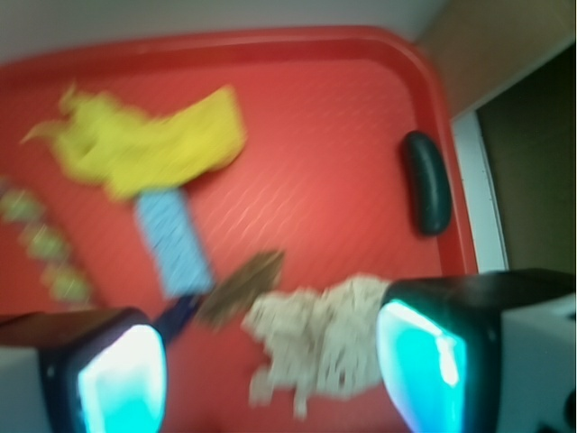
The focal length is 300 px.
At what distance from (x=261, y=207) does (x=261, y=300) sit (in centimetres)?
6.1

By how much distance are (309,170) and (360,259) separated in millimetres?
70

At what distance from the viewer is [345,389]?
6.41 inches

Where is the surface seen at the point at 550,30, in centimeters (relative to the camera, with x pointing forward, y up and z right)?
(12.1, 9.2, 13.4)

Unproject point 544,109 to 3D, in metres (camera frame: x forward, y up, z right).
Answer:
(0.172, 0.071, 0.174)

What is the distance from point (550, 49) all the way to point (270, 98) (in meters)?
0.164

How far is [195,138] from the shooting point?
0.170 meters

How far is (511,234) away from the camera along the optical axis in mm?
212

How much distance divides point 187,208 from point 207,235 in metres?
0.024

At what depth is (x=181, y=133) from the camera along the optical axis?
16.7 centimetres

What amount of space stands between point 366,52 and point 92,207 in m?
0.225

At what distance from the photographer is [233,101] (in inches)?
8.24

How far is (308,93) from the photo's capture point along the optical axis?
21.6cm

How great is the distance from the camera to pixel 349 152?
0.213 metres

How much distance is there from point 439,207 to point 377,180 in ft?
0.148

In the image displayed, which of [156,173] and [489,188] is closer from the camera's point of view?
[156,173]

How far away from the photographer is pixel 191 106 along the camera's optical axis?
200 mm

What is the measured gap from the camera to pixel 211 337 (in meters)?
0.188

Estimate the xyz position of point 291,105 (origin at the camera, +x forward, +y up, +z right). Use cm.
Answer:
(21.4, 8.4, 1.3)
